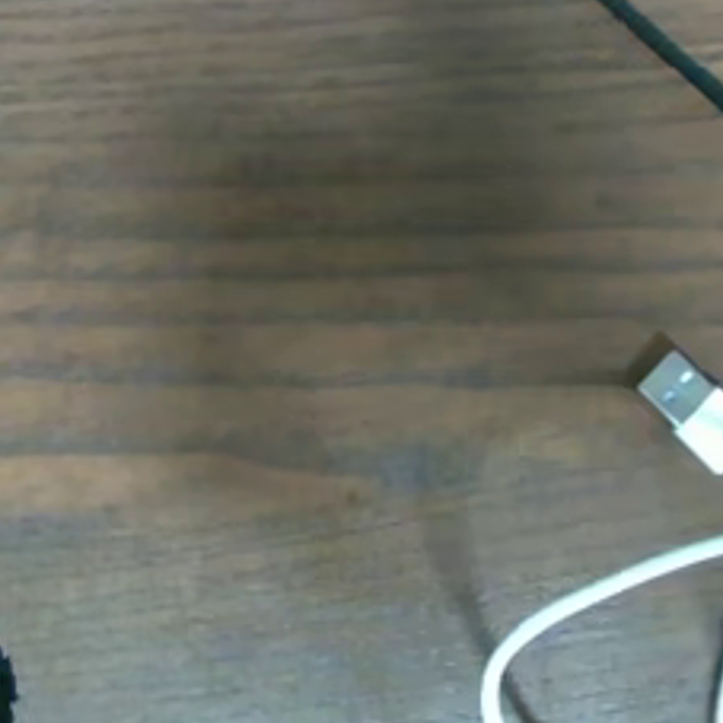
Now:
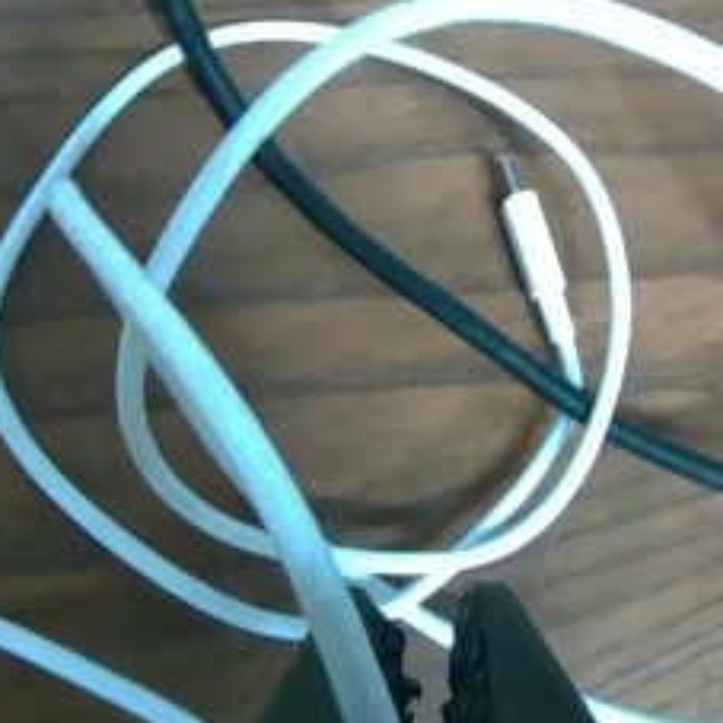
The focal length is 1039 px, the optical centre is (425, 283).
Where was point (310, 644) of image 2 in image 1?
on the gripper
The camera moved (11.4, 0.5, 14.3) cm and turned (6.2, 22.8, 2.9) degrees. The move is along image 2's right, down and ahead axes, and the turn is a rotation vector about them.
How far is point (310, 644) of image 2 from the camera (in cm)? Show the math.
In image 1: it moves with the camera, so can't triangulate
Depth by eye ≈ 8.1 cm
